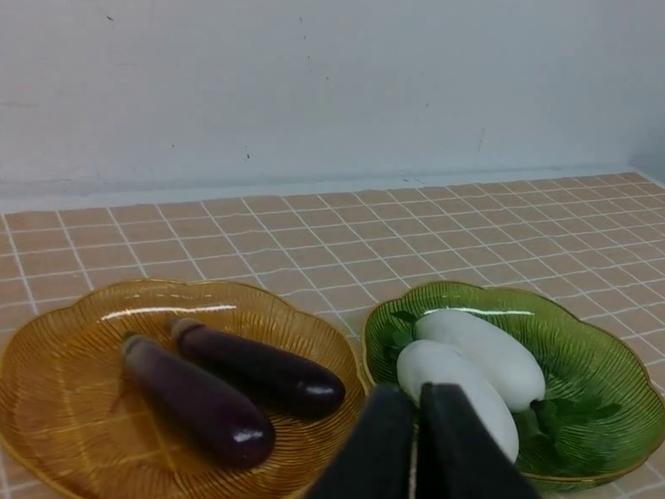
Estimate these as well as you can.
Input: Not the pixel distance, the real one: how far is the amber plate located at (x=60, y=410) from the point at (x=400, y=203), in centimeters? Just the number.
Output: 49.6
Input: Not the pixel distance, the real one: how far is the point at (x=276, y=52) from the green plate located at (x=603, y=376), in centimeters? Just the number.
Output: 45.7
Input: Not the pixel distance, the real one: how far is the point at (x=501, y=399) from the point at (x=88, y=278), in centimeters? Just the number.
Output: 35.9
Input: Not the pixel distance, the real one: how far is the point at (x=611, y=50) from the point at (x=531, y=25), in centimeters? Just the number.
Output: 15.9
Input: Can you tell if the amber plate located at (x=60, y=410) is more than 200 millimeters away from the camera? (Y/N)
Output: Y
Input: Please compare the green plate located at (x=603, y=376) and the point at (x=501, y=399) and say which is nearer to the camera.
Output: point at (x=501, y=399)
